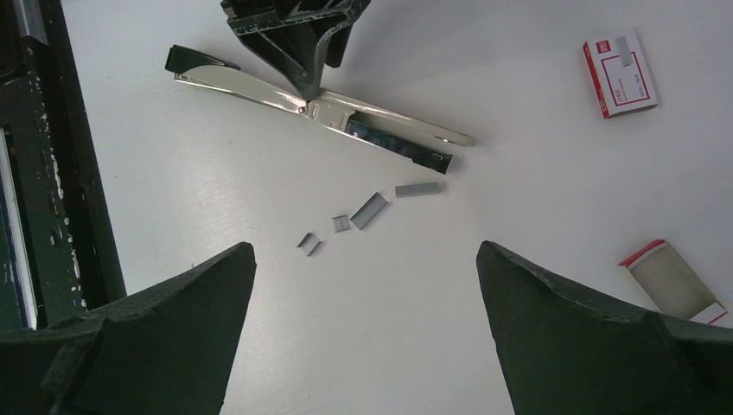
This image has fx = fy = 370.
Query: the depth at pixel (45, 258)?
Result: 34.9 centimeters
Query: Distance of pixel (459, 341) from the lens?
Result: 30.1 centimeters
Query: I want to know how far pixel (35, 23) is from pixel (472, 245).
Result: 50.1 centimeters
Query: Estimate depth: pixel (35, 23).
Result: 39.0 centimeters
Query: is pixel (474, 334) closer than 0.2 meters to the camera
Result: nope
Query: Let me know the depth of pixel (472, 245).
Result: 31.0 centimeters
